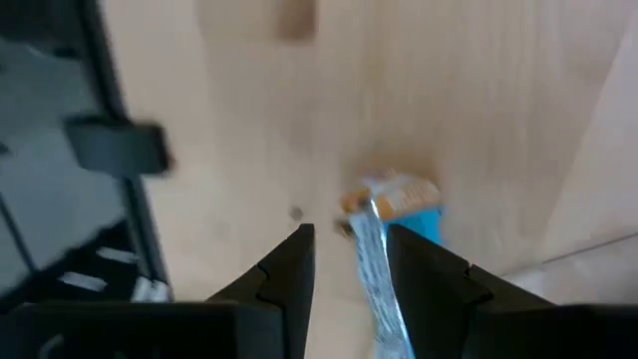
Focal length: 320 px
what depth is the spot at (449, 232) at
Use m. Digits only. 0.129
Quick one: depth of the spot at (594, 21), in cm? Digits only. 9.0
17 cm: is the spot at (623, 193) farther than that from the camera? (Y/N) N.
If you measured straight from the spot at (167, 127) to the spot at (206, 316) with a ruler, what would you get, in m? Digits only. 0.127
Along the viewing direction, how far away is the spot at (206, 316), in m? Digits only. 0.034
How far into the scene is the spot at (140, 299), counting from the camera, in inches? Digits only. 7.6
